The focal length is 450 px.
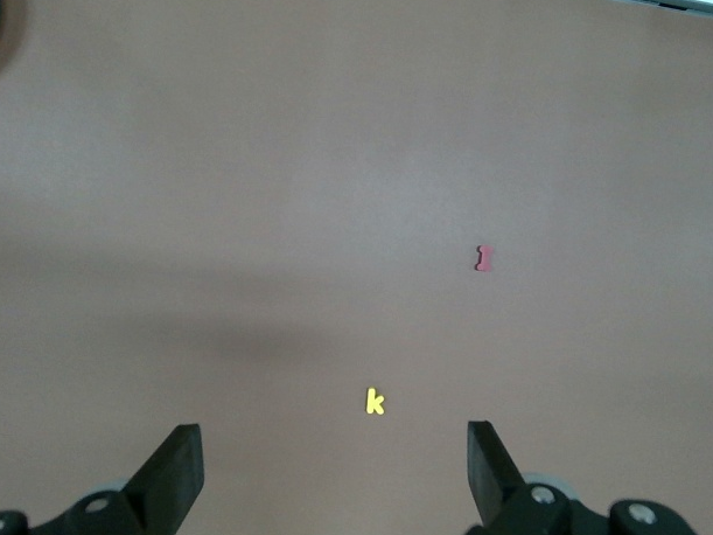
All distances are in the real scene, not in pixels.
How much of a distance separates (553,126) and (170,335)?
548 mm

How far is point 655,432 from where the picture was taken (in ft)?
1.97

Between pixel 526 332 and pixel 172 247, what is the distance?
1.518ft

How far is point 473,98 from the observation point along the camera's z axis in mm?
556

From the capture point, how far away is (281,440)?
1.916ft

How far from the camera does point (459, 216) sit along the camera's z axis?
1.861 feet

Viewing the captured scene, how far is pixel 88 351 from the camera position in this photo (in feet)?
1.86

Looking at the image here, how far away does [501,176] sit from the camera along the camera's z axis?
0.56m

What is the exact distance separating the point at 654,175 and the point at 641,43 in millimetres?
167

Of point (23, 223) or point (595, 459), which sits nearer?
point (23, 223)

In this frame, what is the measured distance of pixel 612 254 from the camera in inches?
22.74

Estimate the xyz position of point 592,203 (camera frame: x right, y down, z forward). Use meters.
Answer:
(0.303, -0.082, 0.571)

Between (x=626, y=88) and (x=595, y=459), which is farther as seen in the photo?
(x=595, y=459)

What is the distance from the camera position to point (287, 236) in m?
0.56

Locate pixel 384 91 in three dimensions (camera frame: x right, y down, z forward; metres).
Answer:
(0.035, -0.216, 0.551)

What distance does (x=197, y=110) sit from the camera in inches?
21.50

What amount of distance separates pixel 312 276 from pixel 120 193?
0.25 metres

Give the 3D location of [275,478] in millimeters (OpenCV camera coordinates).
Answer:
(-104, 274, 588)

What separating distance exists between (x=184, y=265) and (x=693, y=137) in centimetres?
66.9

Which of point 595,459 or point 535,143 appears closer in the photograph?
point 535,143

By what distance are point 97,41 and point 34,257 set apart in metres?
0.27
